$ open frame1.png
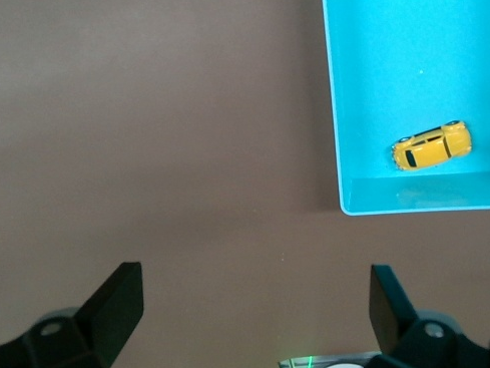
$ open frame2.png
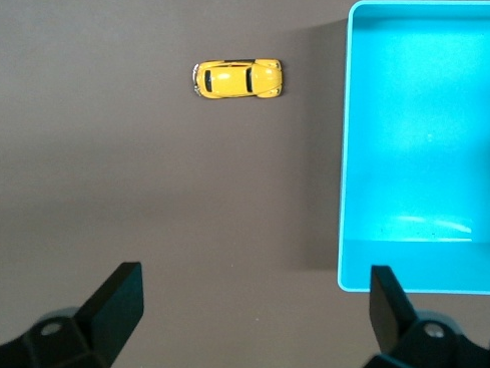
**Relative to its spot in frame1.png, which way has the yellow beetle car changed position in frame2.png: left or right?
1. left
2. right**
1. left

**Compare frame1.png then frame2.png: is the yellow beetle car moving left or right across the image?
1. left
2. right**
1. left

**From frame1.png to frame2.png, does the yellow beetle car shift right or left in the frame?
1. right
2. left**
2. left

